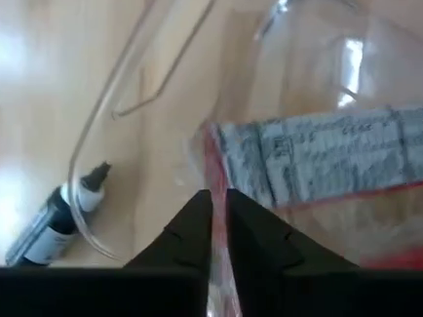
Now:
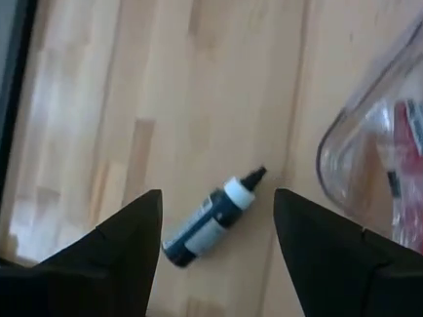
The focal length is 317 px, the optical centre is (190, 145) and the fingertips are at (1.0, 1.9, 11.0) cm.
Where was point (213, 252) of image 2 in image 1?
[66, 256]
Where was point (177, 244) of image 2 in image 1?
[18, 256]
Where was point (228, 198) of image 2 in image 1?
[64, 202]
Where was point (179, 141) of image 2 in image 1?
[25, 128]
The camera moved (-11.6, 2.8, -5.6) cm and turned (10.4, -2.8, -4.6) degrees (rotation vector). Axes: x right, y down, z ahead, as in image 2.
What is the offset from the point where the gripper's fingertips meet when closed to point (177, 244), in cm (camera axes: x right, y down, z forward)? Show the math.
Same point in image 1: (18, 256)
Lens distortion: small
Corrected for the turn = (18, 256) rotated by (-10.4, 2.8, 4.6) degrees = (14, 307)
Shift in x = 14 - 177 = -163 px
Pixels from centre = 14 - 190 = -176 px
Depth = (focal length × move right - pixels from centre × move ahead) / shift = (317 × (-11.6) - (-176) × (-5.6)) / (-163) = (-3677.2 - 985.6) / (-163) = -4662.8 / (-163) = 28.6 cm
Right of the camera = (x - centre x) × depth / focal length = (177 - 190) × 28.6 / 317 = -1.2 cm
Down from the camera = (y - centre y) × depth / focal length = (244 - 145) × 28.6 / 317 = 8.9 cm
Offset = (right, down, depth) - fingertips = (-1.2, 8.9, 28.6) - (1.0, 1.9, 11.0) = (-2.2, 7.0, 17.6) cm
Between the fingers? no
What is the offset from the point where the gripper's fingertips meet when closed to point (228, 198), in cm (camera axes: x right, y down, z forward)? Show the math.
Same point in image 1: (64, 202)
Lens distortion: small
Corrected for the turn = (64, 202) rotated by (-10.4, 2.8, 4.6) degrees = (70, 252)
Shift in x = 70 - 228 = -158 px
Pixels from centre = 70 - 190 = -120 px
Depth = (focal length × move right - pixels from centre × move ahead) / shift = (317 × (-11.6) - (-120) × (-5.6)) / (-158) = (-3677.2 - 672) / (-158) = -4349.2 / (-158) = 27.5 cm
Right of the camera = (x - centre x) × depth / focal length = (228 - 190) × 27.5 / 317 = 3.3 cm
Down from the camera = (y - centre y) × depth / focal length = (198 - 145) × 27.5 / 317 = 4.6 cm
Offset = (right, down, depth) - fingertips = (3.3, 4.6, 27.5) - (1.0, 1.9, 11.0) = (2.3, 2.7, 16.5) cm
Between the fingers? no
